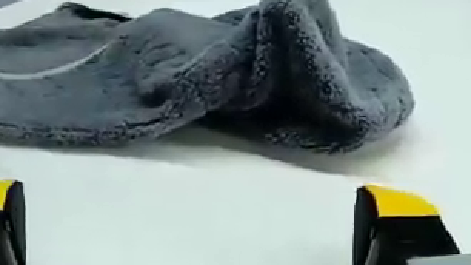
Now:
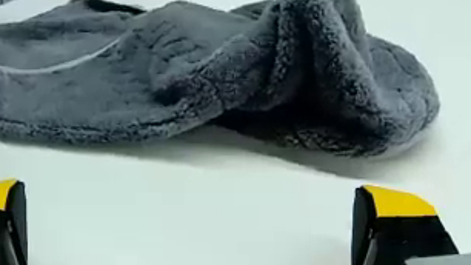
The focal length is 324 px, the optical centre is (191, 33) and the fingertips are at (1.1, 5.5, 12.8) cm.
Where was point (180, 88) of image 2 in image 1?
[165, 91]
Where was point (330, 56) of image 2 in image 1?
[305, 58]
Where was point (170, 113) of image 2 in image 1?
[155, 114]
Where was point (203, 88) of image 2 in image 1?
[187, 90]
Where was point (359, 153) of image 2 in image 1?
[335, 149]
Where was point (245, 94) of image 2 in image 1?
[226, 95]
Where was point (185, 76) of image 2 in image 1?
[170, 79]
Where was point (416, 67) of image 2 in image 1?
[392, 68]
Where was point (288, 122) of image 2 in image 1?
[268, 121]
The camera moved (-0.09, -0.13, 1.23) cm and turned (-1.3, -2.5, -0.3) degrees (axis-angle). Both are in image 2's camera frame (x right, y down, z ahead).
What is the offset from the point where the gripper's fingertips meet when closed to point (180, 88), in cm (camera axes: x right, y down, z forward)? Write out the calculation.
Match in image 1: (165, 91)
Lens distortion: small
With the camera's turn undone = (165, 91) rotated by (1.3, 2.5, 0.3) degrees = (179, 83)
Shift in y = 83 - 88 = -5 px, too small to triangulate
Depth: about 18.5 cm
Right of the camera = (x - centre x) * depth / focal length = (180 - 191) * 18.5 / 324 = -0.6 cm
Down from the camera = (y - centre y) * depth / focal length = (88 - 33) * 18.5 / 324 = 3.1 cm
Offset = (right, down, depth) - fingertips = (-0.6, 3.1, 18.5) - (1.1, 5.5, 12.8) = (-1.7, -2.4, 5.7) cm
Between the fingers? no
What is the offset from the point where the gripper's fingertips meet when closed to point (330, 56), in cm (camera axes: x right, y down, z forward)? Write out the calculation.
Match in image 1: (305, 58)
Lens distortion: too large to triangulate
Depth: about 15.6 cm
Right of the camera: about 7.1 cm
Down from the camera: about 1.2 cm
Offset = (right, down, depth) - fingertips = (7.1, 1.2, 15.6) - (1.1, 5.5, 12.8) = (6.0, -4.3, 2.8) cm
Between the fingers? no
